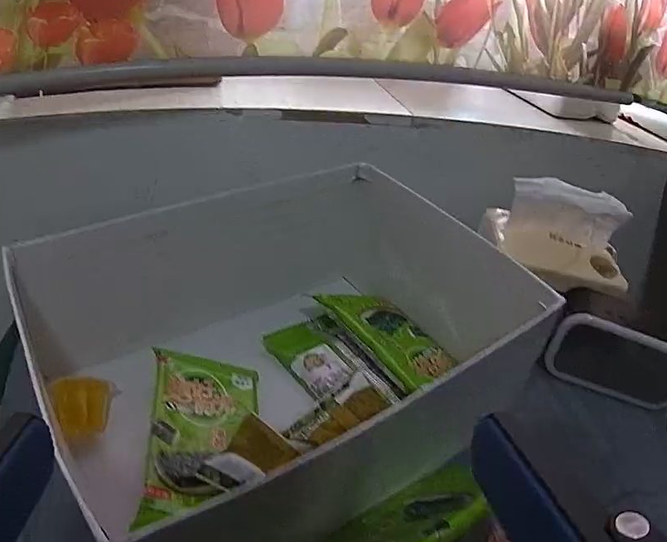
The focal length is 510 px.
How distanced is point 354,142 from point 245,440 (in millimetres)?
335

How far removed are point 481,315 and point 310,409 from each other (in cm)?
13.8

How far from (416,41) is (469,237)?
23.6cm

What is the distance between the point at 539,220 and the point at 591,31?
0.30 meters

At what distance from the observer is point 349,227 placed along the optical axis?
44.1 cm

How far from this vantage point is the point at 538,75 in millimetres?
540

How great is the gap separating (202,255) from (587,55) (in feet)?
1.72

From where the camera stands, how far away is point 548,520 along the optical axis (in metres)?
0.08

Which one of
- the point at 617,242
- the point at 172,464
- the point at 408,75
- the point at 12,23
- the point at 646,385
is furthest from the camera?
the point at 617,242

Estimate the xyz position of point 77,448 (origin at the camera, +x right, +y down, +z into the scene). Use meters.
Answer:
(-0.163, 0.117, 0.287)

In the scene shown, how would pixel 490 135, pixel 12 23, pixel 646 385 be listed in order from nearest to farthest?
pixel 12 23
pixel 646 385
pixel 490 135

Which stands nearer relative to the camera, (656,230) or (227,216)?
(227,216)

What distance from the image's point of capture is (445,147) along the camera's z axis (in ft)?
1.80

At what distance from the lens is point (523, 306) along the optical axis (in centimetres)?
32.3

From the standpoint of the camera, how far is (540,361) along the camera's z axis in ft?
1.40

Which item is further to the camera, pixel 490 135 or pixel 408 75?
pixel 490 135

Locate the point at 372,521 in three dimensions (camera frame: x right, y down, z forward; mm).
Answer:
(26, 142, 267)

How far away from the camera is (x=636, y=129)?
2.312 feet

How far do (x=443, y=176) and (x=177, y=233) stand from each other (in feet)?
1.12

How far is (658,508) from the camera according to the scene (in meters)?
0.30

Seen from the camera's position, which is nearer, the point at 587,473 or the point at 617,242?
the point at 587,473

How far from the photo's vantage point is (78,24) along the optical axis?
1.160 feet

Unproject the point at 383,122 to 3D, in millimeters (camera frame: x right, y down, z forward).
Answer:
(54, -154, 516)
